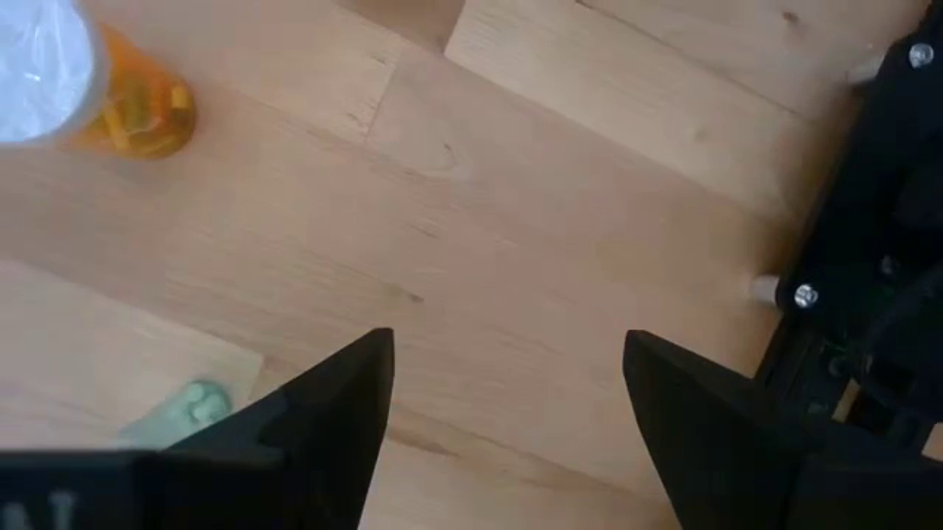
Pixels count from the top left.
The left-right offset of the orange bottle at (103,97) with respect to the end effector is 10.8 centimetres left.
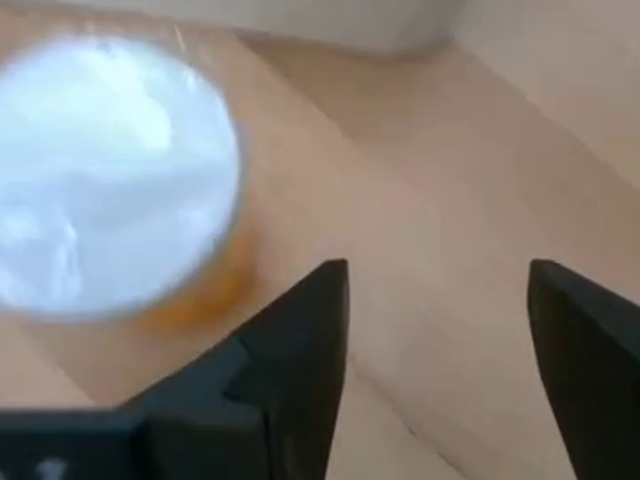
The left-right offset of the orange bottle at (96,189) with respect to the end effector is 5.5 centimetres left.
